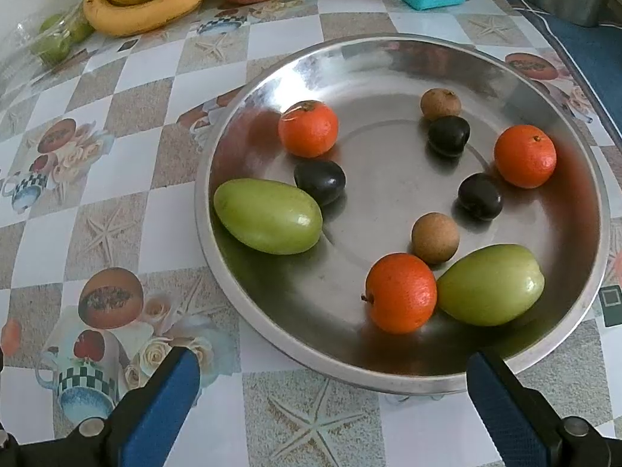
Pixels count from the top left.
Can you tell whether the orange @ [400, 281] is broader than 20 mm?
yep

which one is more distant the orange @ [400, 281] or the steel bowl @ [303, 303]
the steel bowl

